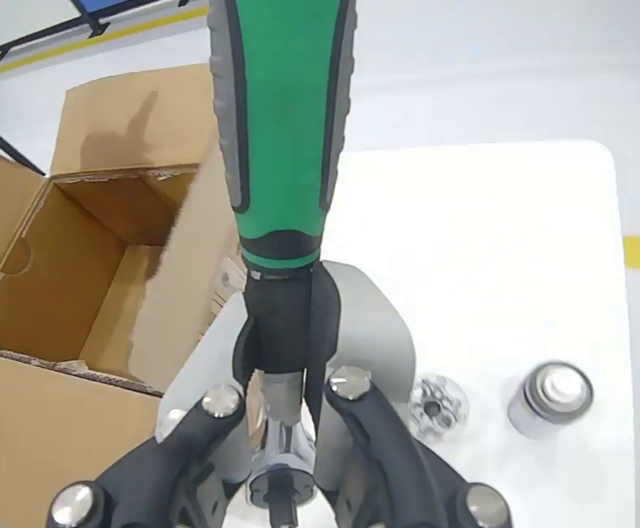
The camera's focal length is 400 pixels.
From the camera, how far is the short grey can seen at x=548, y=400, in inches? about 11.0 in
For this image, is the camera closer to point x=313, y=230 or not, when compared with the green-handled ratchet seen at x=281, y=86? no
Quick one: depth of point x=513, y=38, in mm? about 1458 mm
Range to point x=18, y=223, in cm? about 45.8 cm
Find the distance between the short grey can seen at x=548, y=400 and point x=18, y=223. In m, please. about 0.571 m
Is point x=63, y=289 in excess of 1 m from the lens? no
